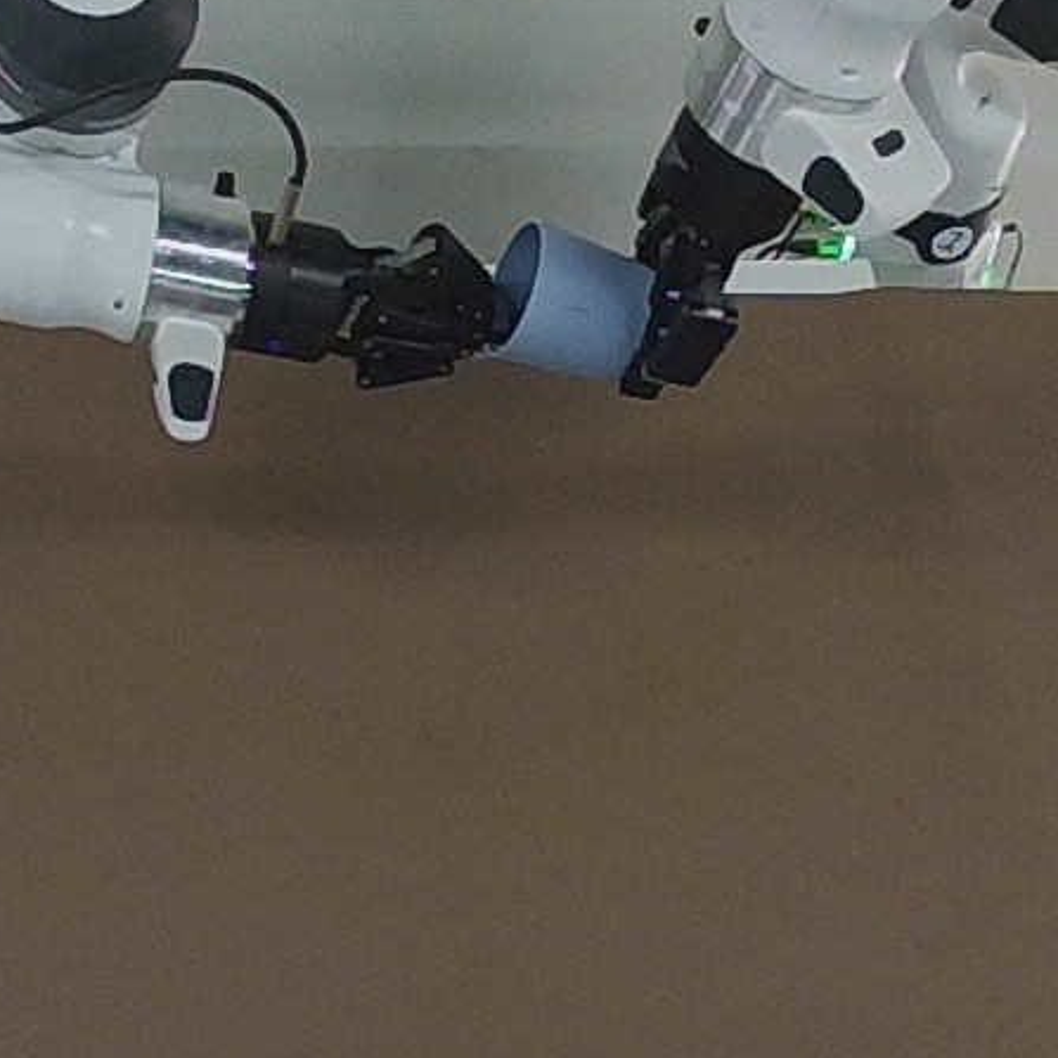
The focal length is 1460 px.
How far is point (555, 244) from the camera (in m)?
0.769
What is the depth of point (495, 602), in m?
1.057
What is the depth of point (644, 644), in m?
1.039
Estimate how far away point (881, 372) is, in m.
1.188
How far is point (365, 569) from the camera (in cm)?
107.3
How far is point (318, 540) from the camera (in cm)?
108.5
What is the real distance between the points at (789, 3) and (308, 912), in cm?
59.4
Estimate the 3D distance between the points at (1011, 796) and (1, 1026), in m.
0.660
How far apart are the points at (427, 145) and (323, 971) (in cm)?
128.5
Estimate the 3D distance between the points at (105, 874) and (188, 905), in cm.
5.8
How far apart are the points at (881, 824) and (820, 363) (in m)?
0.416
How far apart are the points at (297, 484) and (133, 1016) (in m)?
0.418
